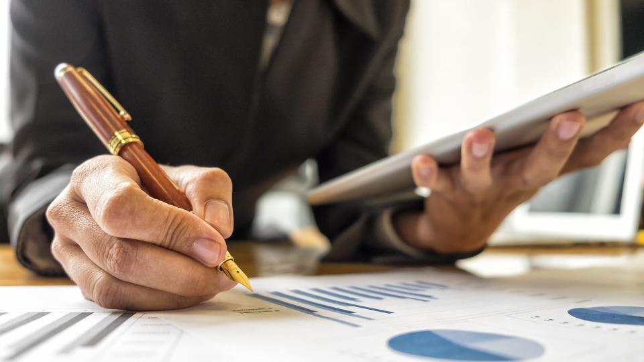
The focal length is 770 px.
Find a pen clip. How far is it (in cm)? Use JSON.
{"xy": [105, 94], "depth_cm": 37.7}
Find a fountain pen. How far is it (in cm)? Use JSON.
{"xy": [126, 143], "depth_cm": 35.1}
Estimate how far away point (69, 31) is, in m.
0.49
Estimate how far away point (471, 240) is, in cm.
51.9
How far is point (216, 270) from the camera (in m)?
0.32
